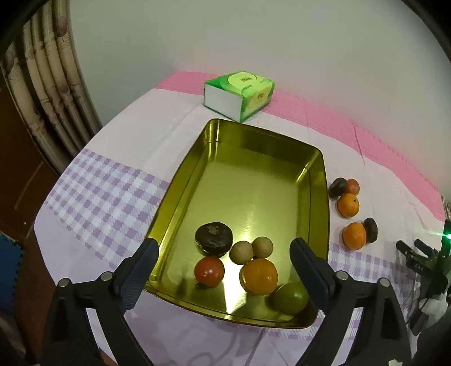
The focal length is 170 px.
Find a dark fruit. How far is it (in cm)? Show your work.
Position in the image: (214, 238)
Opposite edges: (195, 239), (232, 239)
Span in the image = 232 - 195 = 37 px
Physical span ~ 3.8 cm
Depth = focal length * physical span / span in the image = 170 * 3.8 / 37 = 17.5 cm
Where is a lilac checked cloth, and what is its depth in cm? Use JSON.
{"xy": [112, 191], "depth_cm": 21.5}
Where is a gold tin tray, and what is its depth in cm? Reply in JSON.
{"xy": [253, 146], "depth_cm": 26.4}
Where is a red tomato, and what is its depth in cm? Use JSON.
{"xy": [209, 270], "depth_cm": 15.2}
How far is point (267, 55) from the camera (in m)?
0.344
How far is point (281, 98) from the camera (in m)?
0.395
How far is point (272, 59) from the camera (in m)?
0.348
